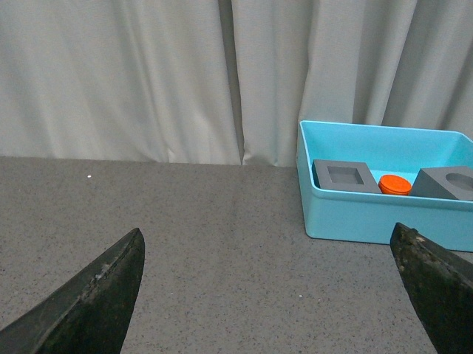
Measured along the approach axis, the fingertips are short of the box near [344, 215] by 27.0 cm.
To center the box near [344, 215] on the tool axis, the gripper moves 14.9 cm right and 19.2 cm down.
